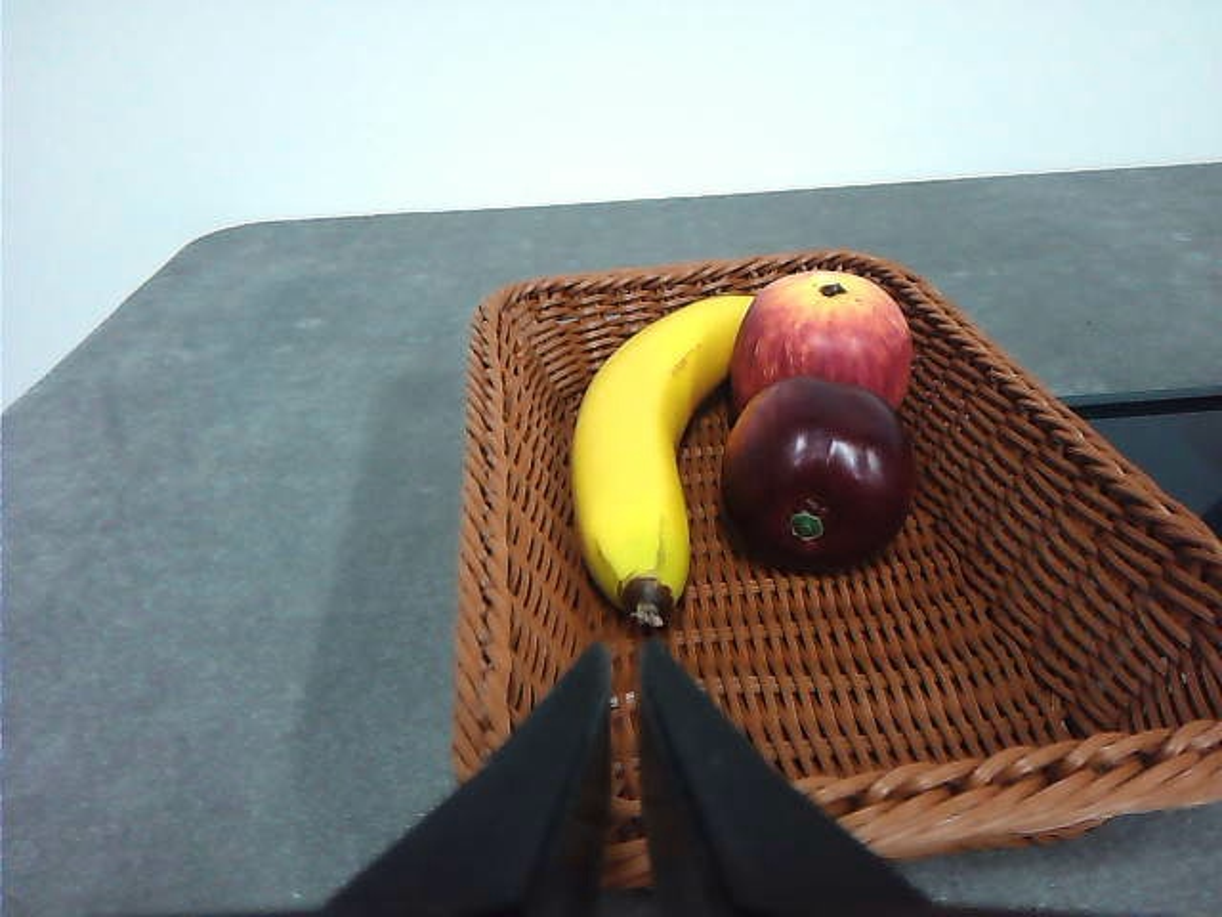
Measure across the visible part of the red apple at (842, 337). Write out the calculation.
Actual size ≈ 6.5 cm
Edges: (740, 335), (912, 340)
Size in pixels = √((912 − 740)² + (340 − 335)²) = 172 px
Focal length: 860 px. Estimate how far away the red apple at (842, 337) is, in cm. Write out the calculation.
Distance from the camera = focal length × actual size / size in pixels = 860 × 6.5 / 172 = 32.5 cm
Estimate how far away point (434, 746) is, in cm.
25.4
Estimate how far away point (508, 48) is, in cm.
63.4
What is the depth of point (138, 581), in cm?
32.3
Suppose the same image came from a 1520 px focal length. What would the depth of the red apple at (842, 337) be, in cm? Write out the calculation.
Distance from the camera = focal length × actual size / size in pixels = 1520 × 6.5 / 172 = 57.4 cm
